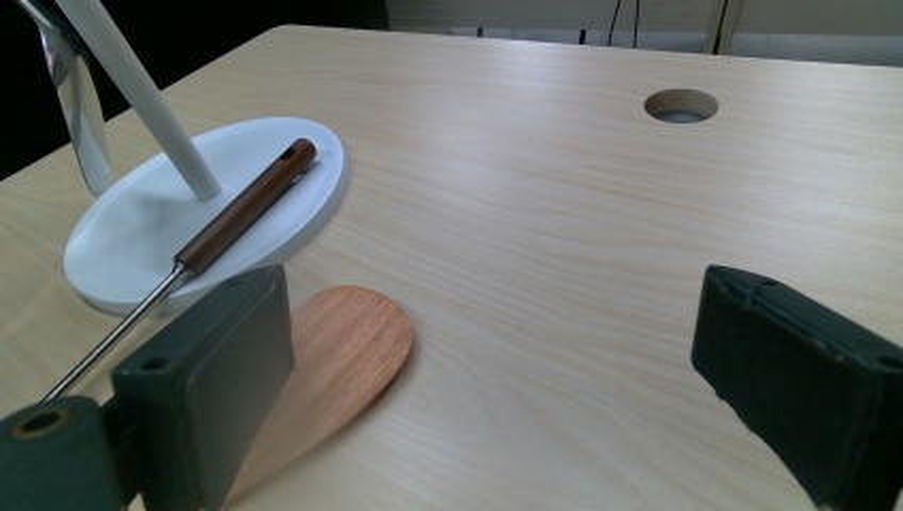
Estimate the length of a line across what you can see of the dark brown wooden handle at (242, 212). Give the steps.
Physical size ≈ 12.1 cm
Opposite edges: (185, 267), (313, 145)
Apparent size = √((313 - 185)² + (267 - 145)²) = 177 px
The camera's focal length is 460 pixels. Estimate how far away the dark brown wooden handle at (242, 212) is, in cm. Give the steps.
Depth = focal length · physical size / apparent size = 460 · 12.1 / 177 = 31.4 cm
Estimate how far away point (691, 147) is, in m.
0.300
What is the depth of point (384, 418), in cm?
20.7
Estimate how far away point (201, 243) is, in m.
0.281
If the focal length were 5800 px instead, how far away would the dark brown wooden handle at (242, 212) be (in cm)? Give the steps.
Depth = focal length · physical size / apparent size = 5800 · 12.1 / 177 = 396.5 cm
